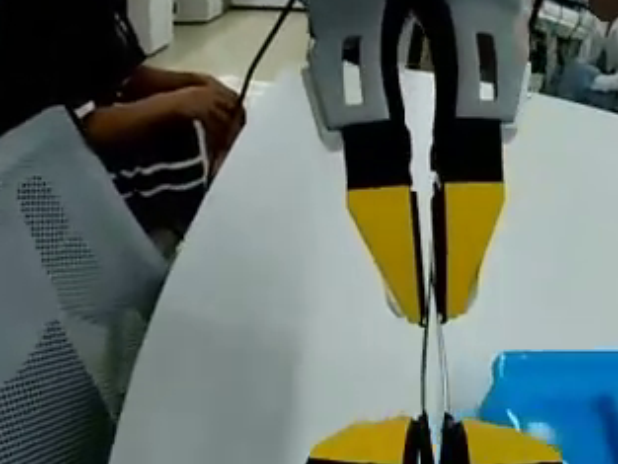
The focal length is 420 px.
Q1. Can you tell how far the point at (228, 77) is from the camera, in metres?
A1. 2.599m.

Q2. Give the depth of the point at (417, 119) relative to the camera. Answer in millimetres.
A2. 573mm.

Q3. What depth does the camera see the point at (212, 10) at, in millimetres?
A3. 3774mm.

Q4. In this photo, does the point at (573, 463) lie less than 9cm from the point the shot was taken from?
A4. No.

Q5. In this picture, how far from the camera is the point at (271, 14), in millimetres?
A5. 4087mm.

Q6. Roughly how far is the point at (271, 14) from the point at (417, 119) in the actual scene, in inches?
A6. 163.9in.

